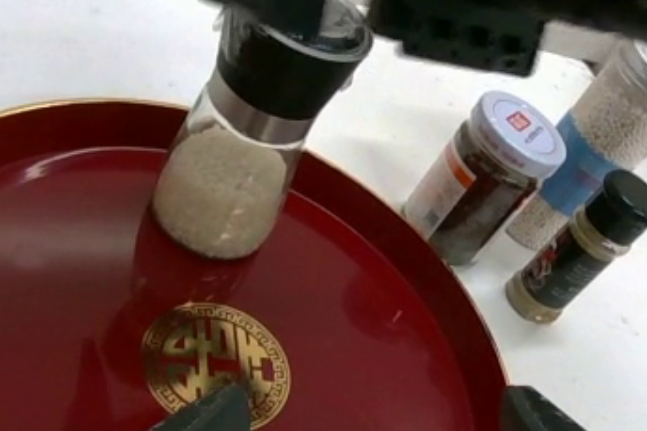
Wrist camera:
The fingertips would come level with the tray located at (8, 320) after a forward move of 10.8 centimeters.
For alignment with the tray, the direction of travel is left.
Measured against the claw, the gold emblem lies left.
For the fingertips to be even with the gold emblem, the arm must advance 12.3 centimeters.
